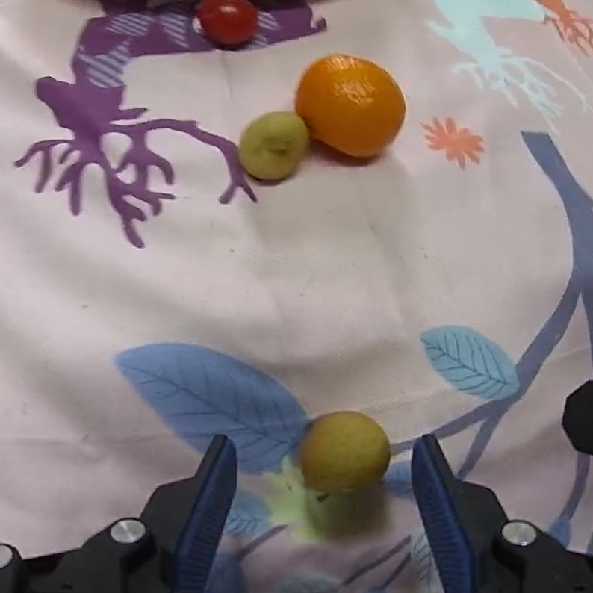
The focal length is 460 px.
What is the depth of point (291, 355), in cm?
15.9
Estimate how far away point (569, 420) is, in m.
0.105
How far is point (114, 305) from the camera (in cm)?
15.2
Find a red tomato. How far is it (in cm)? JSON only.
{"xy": [225, 16], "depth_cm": 18.5}
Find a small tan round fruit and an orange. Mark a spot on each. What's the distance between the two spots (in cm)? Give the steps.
Small tan round fruit: pixel (346, 448), depth ~ 13.3 cm
Orange: pixel (350, 104), depth ~ 16.1 cm
Gap across the image ~ 12.1 cm
Depth gap = 16.1 - 13.3 = 2.8 cm
Distance = sqrt(gap across the image**2 + depth gap**2) = sqrt(12.1**2 + 2.8**2) = 12.4 cm
